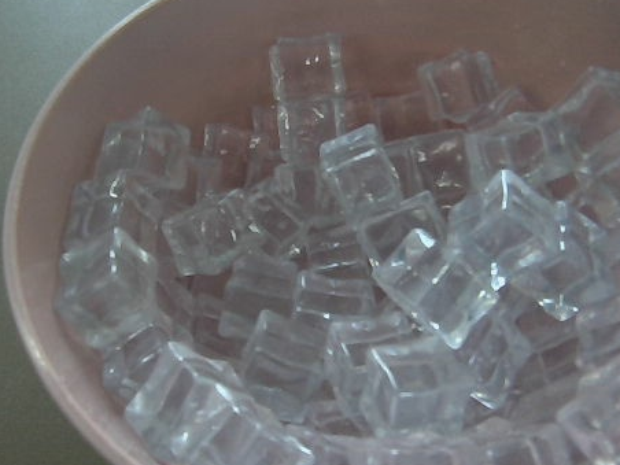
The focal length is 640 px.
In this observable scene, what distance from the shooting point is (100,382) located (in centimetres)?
16.6

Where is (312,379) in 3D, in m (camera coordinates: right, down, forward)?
(0.001, 0.044, 0.189)

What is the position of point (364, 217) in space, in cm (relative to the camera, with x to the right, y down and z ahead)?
(1.8, -0.5, 21.0)

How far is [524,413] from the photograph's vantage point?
174 mm

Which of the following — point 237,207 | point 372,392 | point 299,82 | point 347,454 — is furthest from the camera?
point 299,82

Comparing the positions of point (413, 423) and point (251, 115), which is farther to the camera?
point (251, 115)

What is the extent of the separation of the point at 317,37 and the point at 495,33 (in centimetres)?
6.4

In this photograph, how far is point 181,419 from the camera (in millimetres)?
156

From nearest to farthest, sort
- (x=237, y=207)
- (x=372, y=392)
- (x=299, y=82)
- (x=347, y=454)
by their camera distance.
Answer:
(x=347, y=454)
(x=372, y=392)
(x=237, y=207)
(x=299, y=82)

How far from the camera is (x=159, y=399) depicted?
160 millimetres

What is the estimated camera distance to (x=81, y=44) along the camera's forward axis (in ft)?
1.174

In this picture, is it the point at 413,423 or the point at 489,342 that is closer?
the point at 413,423

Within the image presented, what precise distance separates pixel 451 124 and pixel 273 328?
0.340 ft

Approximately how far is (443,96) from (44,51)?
0.239m

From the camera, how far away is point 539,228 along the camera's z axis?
0.611 feet

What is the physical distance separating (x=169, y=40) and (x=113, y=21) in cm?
16.9

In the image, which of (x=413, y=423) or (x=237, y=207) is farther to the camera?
(x=237, y=207)

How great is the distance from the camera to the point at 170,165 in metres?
0.210

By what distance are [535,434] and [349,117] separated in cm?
12.9

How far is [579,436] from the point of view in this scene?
15.0cm

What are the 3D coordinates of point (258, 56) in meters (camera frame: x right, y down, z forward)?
(-0.019, -0.066, 0.242)

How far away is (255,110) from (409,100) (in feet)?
0.192

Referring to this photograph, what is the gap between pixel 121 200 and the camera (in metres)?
0.193
